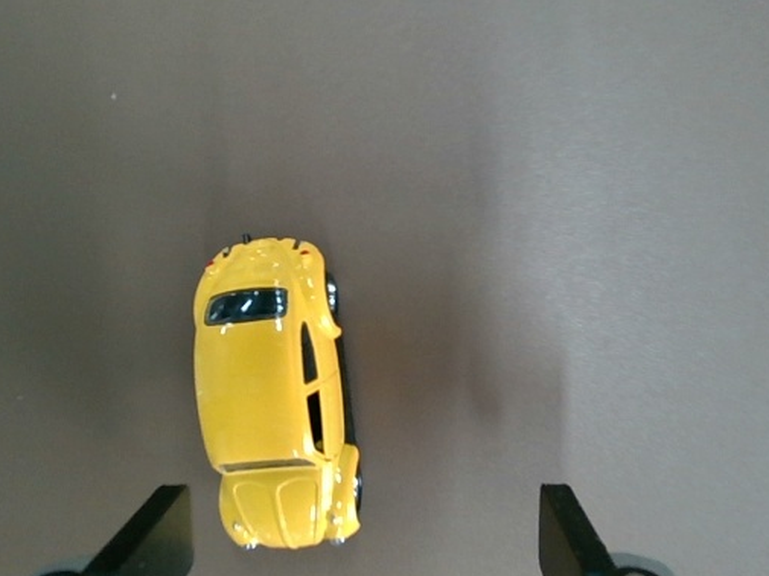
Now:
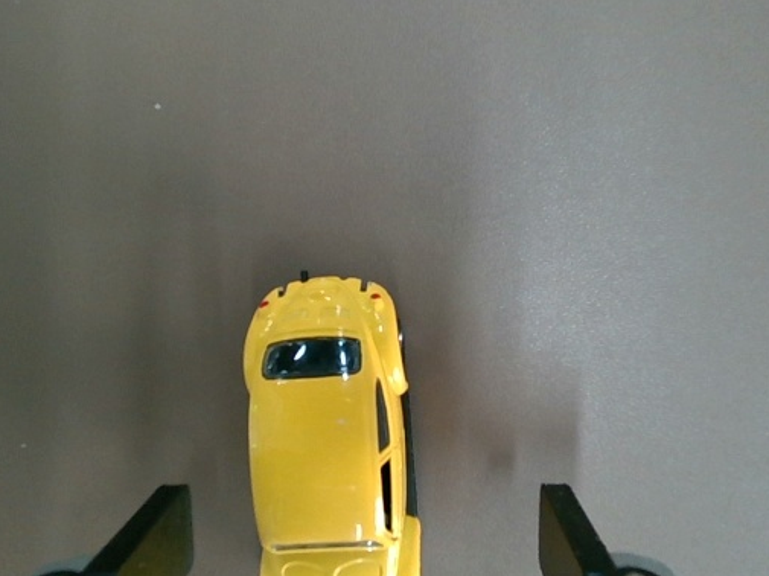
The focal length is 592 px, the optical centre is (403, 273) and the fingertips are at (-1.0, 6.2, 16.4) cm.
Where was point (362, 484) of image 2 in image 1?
[291, 411]
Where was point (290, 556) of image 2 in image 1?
[238, 477]
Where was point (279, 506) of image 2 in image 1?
[224, 433]
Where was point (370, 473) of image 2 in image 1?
[297, 400]
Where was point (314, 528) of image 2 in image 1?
[254, 449]
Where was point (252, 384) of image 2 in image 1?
[198, 332]
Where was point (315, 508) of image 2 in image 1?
[254, 433]
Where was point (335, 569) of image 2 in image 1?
[277, 487]
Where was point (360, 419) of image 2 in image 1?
[286, 356]
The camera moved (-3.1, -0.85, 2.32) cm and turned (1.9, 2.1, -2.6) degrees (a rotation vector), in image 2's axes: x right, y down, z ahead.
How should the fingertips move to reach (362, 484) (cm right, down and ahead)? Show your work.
Match in image 1: (291, 411)
Lens distortion: small
Without the rotation = (291, 411) rotated by (-1.9, -2.1, 2.6) degrees = (261, 427)
Shift in x = 261 - 362 = -101 px
Pixels from centre = 261 - 403 = -142 px
Depth = (focal length * move right - pixels from centre * move ahead) / shift = (592 * (-3.1) - (-142) * 2.32) / (-101) = (-1835.2 - (-329.44)) / (-101) = -1505.76 / (-101) = 14.9 cm
Right of the camera = (x - centre x) * depth / focal length = (362 - 403) * 14.9 / 592 = -1.0 cm
Down from the camera = (y - centre y) * depth / focal length = (484 - 273) * 14.9 / 592 = 5.3 cm
From the fingertips = (right, down, depth) - fingertips = (-1.0, 5.3, 14.9) - (-1.0, 6.2, 16.4) = (0.0, -0.9, -1.5) cm
Is that point where the fingertips would close? yes
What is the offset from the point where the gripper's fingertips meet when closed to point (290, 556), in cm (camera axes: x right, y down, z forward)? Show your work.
Match in image 1: (238, 477)
Lens distortion: small
Without the rotation = (238, 477) rotated by (-1.9, -2.1, 2.6) degrees = (202, 493)
Shift in x = 202 - 290 = -88 px
Pixels from centre = 202 - 403 = -201 px
Depth = (focal length * move right - pixels from centre * move ahead) / shift = (592 * (-3.1) - (-201) * 2.32) / (-88) = (-1835.2 - (-466.32)) / (-88) = -1368.88 / (-88) = 15.6 cm
Right of the camera = (x - centre x) * depth / focal length = (290 - 403) * 15.6 / 592 = -3.0 cm
Down from the camera = (y - centre y) * depth / focal length = (556 - 273) * 15.6 / 592 = 7.5 cm
From the fingertips = (right, down, depth) - fingertips = (-3.0, 7.5, 15.6) - (-1.0, 6.2, 16.4) = (-2.0, 1.3, -0.8) cm
Is that point where the fingertips would close? maybe
